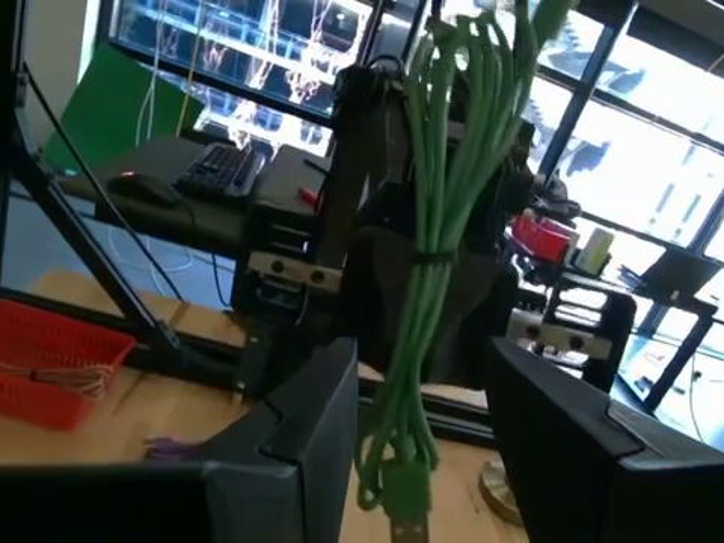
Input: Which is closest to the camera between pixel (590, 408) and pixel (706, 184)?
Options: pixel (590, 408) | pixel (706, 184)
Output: pixel (590, 408)
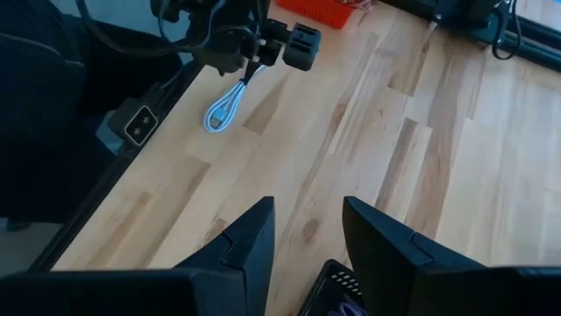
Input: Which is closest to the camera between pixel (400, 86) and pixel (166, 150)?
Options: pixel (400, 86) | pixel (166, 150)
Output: pixel (166, 150)
